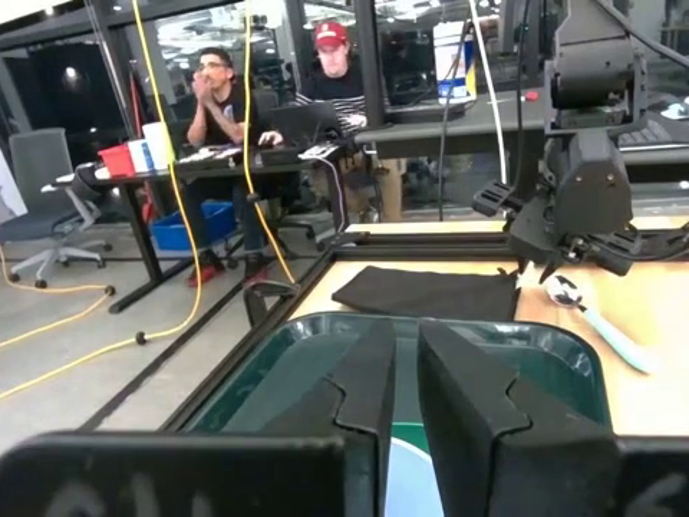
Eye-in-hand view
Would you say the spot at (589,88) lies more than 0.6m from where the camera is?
No
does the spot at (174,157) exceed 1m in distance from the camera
Yes
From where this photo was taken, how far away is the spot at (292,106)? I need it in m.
2.37m
